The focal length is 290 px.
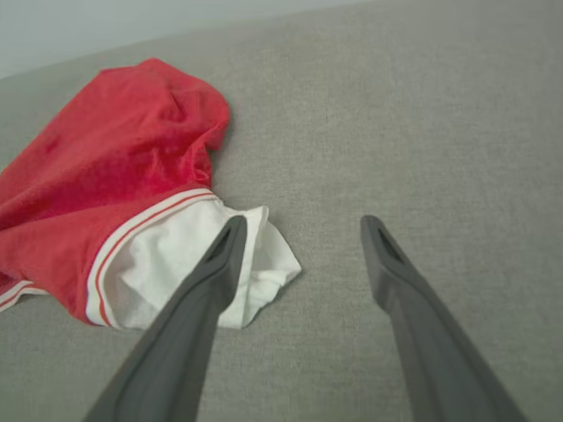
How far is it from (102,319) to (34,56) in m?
0.818

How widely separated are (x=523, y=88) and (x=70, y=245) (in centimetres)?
37.6

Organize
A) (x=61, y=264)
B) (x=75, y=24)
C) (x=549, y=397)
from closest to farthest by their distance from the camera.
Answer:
(x=549, y=397), (x=61, y=264), (x=75, y=24)

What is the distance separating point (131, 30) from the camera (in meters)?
0.608

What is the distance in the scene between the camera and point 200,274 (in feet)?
0.265

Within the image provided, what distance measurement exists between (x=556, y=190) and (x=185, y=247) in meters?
0.254

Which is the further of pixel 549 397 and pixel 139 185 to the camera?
pixel 139 185

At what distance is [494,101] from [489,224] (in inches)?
4.71

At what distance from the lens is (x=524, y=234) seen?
173 mm

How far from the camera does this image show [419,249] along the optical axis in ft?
0.609

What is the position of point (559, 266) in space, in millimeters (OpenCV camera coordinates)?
(171, 35, 160)

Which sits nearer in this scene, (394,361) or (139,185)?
(394,361)

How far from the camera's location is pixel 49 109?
1.249 feet

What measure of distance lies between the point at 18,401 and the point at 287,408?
21.8 centimetres

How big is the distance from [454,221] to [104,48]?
0.783m

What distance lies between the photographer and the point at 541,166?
191mm

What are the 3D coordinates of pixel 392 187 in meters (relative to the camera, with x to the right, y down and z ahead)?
(0.082, -0.018, 0.208)

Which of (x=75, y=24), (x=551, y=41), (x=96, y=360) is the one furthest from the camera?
(x=75, y=24)

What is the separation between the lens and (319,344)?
0.593 ft

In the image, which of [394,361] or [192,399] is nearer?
[192,399]

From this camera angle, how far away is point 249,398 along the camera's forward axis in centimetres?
18.0

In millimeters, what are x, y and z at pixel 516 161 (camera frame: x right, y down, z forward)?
(174, -37, 196)

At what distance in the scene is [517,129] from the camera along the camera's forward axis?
20.9cm
